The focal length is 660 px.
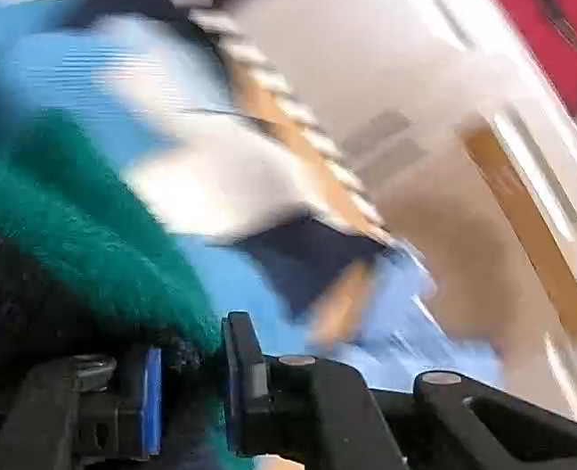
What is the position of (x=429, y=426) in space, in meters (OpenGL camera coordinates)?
(0.019, -0.025, -0.085)

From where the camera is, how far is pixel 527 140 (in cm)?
117.9

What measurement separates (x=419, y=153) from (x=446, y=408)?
122.9 cm

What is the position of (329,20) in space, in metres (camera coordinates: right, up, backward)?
(0.091, 0.436, -1.312)

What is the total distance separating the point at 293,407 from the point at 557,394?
1273 mm

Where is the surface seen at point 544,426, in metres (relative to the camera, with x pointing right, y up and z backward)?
(0.034, -0.026, -0.081)

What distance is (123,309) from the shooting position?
11.7cm

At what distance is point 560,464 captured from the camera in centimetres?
6.8

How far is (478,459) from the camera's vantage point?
71 mm

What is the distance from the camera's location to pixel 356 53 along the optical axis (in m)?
1.298

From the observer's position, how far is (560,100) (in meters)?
1.168

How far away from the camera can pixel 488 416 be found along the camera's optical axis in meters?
0.088

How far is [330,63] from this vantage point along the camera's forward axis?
1328mm

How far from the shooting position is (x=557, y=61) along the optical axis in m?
1.153
